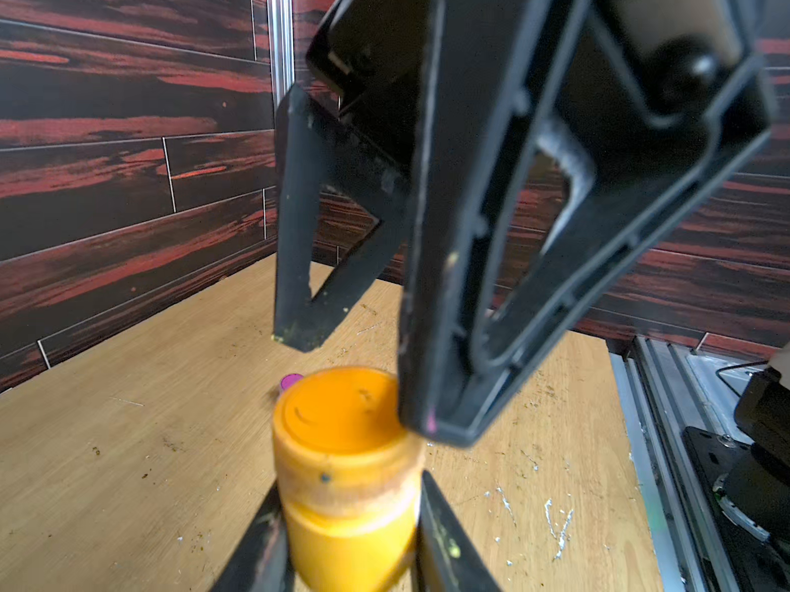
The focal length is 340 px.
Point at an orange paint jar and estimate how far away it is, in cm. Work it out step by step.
Pixel: (349, 542)
Opposite edges: (277, 484), (422, 475)
Span in the image = √((422 − 277)² + (484 − 475)²) = 145 px
Actual span ≈ 3.0 cm
Distance = focal length × actual span ÷ span in the image = 340 × 3.0 ÷ 145 = 7.0 cm
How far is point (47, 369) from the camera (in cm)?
46.0
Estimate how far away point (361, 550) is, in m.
0.07
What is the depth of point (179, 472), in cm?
33.7
